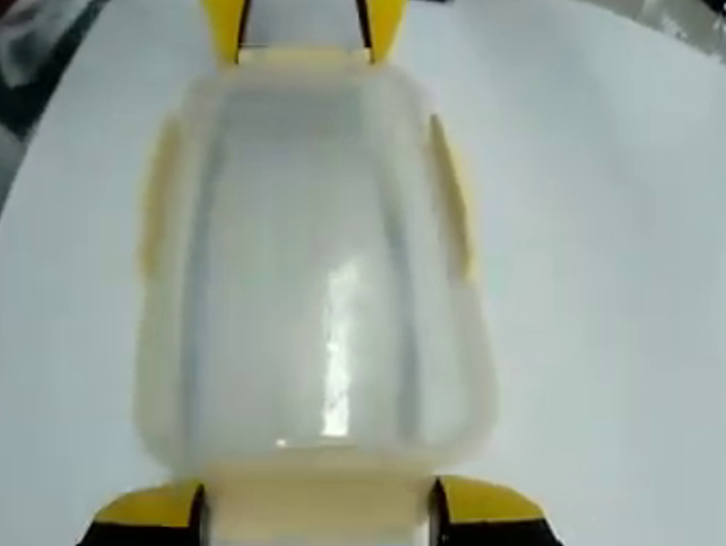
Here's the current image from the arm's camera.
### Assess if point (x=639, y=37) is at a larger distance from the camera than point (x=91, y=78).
yes

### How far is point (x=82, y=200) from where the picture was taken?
about 22.9 centimeters

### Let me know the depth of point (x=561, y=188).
about 28.7 centimeters

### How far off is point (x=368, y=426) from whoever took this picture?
about 15.8 centimeters

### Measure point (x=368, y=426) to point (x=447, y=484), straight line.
about 5.8 centimeters

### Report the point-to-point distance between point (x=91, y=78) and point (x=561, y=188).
about 34.7 centimeters

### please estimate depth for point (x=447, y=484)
about 10.3 centimeters

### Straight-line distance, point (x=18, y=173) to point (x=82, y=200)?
about 6.4 centimeters

